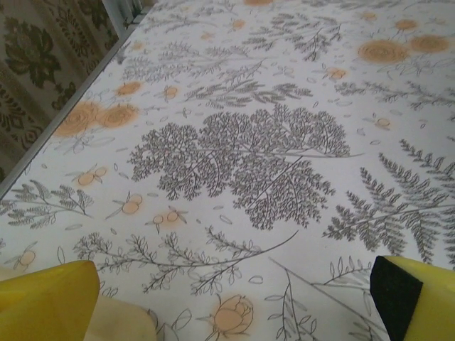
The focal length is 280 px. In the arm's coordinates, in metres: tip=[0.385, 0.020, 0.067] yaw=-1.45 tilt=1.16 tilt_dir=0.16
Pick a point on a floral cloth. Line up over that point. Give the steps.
Floral cloth: at (258, 147)
Where the gripper would land: (247, 311)
Offset right in the picture ≈ 0.014 m
Offset up in the picture ≈ 0.104 m
Picture right, in the arm's axes = (cos(yaw), sin(yaw)) = (cos(-1.45), sin(-1.45)) = (0.121, -0.993)
Picture up, in the arm's axes = (-sin(yaw), cos(yaw)) = (0.993, 0.121)
Move = offset right × picture right + offset up × picture up = 0.014 × (0.121, -0.993) + 0.104 × (0.993, 0.121) = (0.105, -0.001) m
Goal = tip + move = (0.385, 0.020) + (0.105, -0.001) = (0.490, 0.019) m
Distance to move = √(0.105² + (-0.001)²) = 0.105 m
Lined up before the move (within 0.02 m)? 0.105 ≥ 0.02, so no
